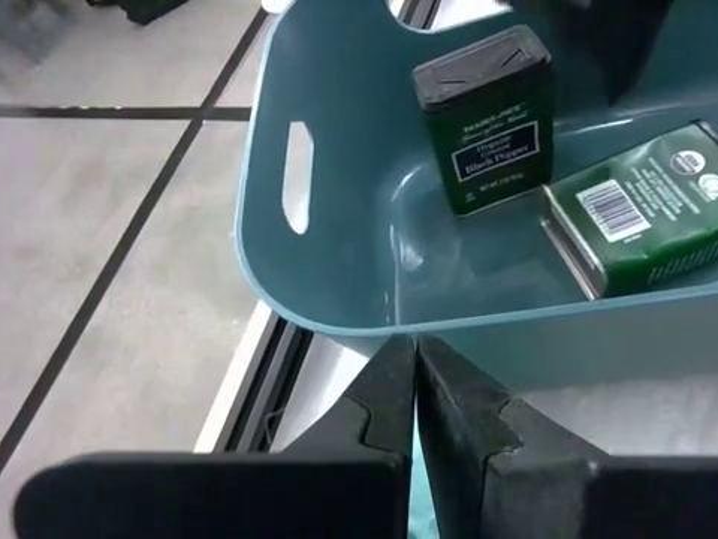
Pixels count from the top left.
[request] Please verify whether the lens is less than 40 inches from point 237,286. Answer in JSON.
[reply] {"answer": false}
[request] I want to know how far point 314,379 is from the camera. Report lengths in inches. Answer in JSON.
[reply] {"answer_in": 10.0}
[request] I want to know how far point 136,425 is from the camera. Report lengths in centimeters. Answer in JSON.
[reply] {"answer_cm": 132.4}
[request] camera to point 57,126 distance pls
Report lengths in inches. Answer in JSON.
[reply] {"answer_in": 89.2}
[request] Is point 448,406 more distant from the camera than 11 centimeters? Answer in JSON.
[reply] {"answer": false}
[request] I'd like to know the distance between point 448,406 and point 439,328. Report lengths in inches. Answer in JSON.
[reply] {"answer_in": 2.2}
